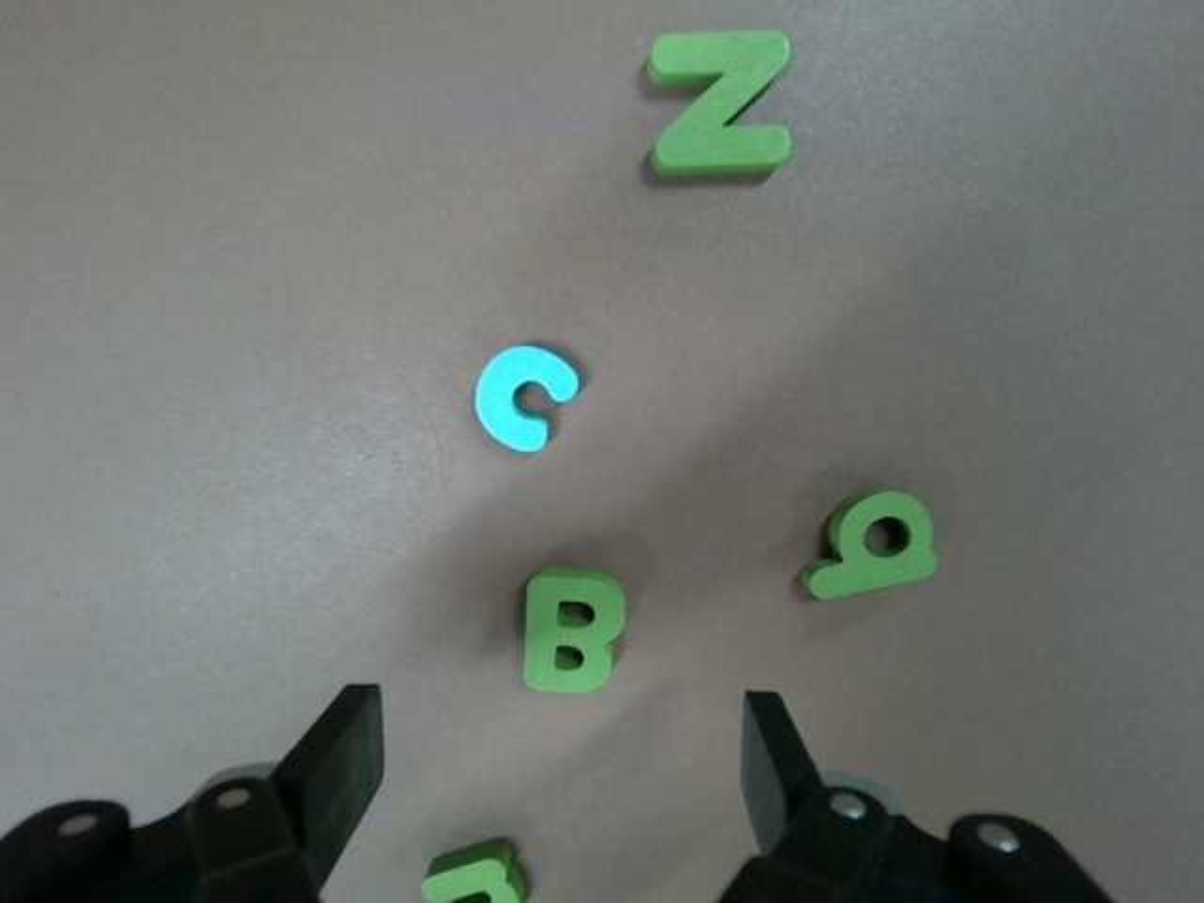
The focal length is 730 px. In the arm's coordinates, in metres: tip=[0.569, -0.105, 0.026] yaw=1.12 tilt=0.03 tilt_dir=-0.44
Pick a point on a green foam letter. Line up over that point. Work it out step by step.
Green foam letter: pixel (570, 648)
Going straight down, the gripper lands at: (568, 688)
Gap right in the picture ≈ 0.000 m
Gap up in the picture ≈ 0.009 m
Picture right, in the arm's axes = (cos(yaw), sin(yaw)) = (cos(1.12), sin(1.12)) = (0.436, 0.900)
Picture up, in the arm's axes = (-sin(yaw), cos(yaw)) = (-0.900, 0.436)
Move = gap right × picture right + gap up × picture up = 0.000 × (0.436, 0.900) + 0.009 × (-0.900, 0.436) = (-0.008, 0.004) m
Target = tip + move = (0.569, -0.105) + (-0.008, 0.004) = (0.561, -0.101) m
Distance to move = √((-0.008)² + 0.004²) = 0.009 m
Lined up before the move (within 0.02 m)? 0.009 < 0.02, so yes
